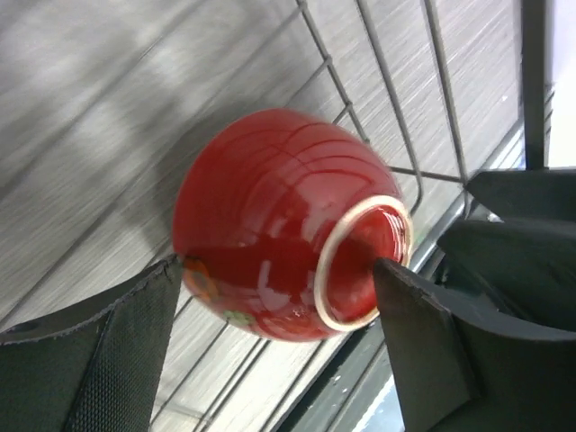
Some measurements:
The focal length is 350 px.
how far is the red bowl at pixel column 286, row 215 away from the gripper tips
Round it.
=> 3 cm
